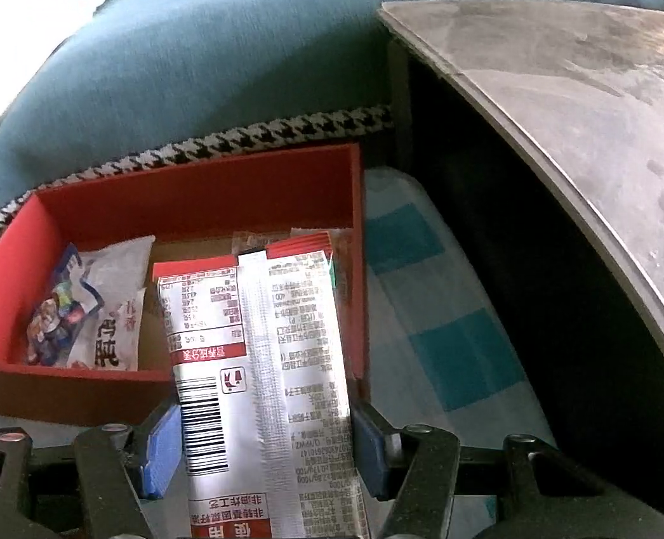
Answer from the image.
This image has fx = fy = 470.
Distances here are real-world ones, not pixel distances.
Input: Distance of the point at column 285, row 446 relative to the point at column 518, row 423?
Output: 17.2 cm
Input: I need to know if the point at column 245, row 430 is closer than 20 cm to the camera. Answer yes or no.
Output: yes
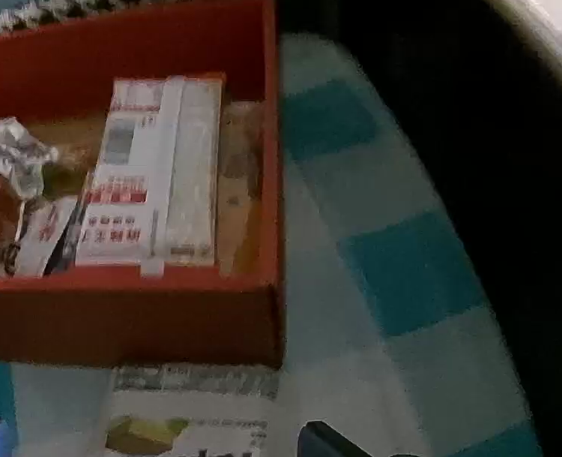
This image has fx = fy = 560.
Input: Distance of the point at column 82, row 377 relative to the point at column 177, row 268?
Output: 6.8 cm
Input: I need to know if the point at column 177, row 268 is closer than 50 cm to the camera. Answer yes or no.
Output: yes
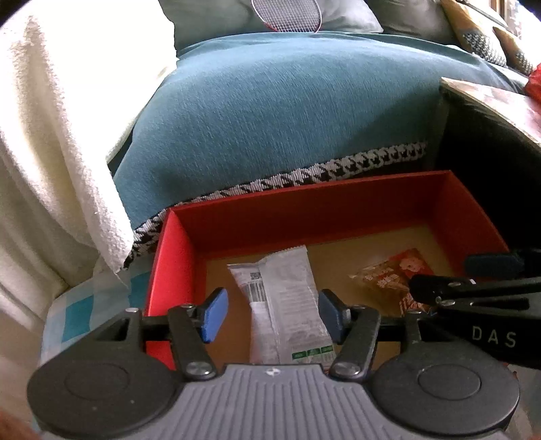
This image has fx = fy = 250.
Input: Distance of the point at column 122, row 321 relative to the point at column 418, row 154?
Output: 33.3 cm
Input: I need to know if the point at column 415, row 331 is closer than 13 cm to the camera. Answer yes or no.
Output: yes
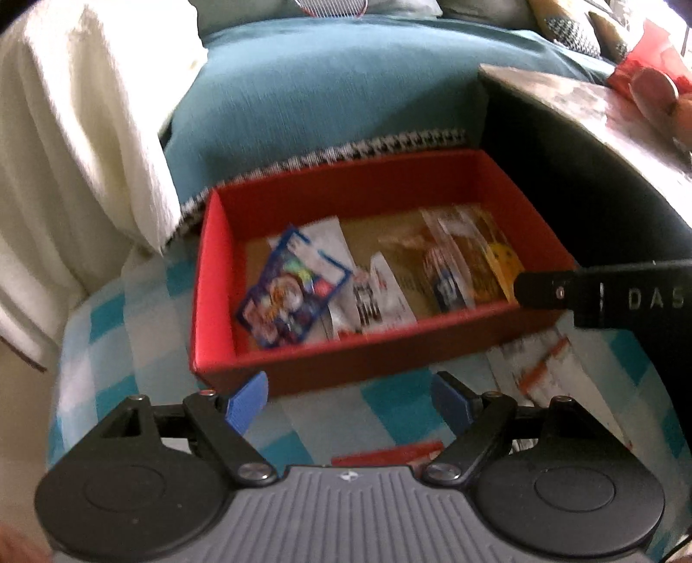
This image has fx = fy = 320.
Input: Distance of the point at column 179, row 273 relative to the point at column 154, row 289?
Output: 3.2 cm
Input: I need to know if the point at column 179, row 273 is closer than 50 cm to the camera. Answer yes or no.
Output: yes
